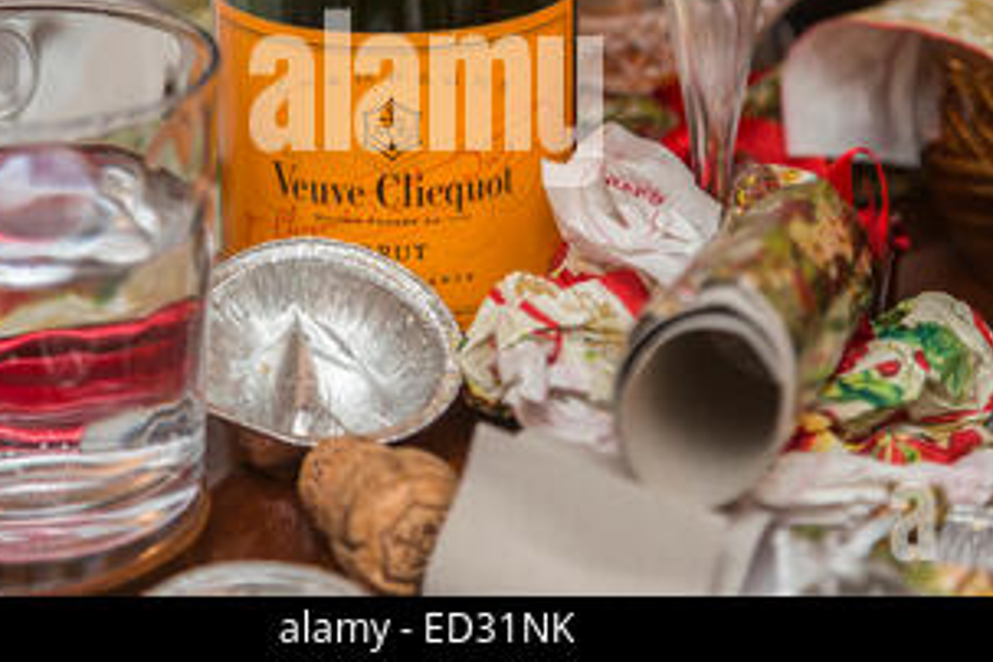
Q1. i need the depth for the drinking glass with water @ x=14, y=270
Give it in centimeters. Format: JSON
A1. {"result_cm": 57.2}

